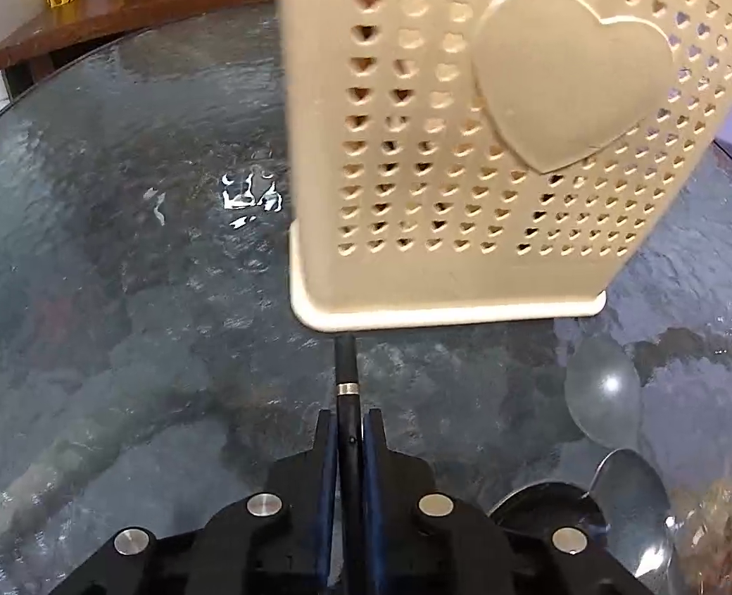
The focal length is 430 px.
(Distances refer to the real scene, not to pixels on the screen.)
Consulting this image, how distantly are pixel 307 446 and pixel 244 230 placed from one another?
0.330ft

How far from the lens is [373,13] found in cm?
7.0

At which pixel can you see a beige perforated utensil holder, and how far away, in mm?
[501,120], 92 mm

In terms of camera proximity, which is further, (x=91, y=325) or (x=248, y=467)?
(x=91, y=325)

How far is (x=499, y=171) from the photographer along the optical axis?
0.351 feet

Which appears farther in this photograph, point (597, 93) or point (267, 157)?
point (267, 157)

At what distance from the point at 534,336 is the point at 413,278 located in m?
0.06

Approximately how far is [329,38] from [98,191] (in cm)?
18.3

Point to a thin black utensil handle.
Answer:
(348, 387)

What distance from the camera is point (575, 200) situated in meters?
0.12

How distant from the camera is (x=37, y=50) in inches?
17.89

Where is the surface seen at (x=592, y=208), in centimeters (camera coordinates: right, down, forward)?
(7.2, -2.9, 12.2)

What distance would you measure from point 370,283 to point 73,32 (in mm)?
694

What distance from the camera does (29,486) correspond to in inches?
4.03

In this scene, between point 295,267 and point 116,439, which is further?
point 295,267

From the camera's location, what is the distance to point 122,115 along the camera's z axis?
0.25 meters

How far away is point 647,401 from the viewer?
147 mm

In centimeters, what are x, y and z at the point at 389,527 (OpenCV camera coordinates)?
(0.5, 4.2, 7.2)

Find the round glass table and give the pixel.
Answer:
(72,296)

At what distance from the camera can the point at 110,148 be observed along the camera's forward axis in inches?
8.76
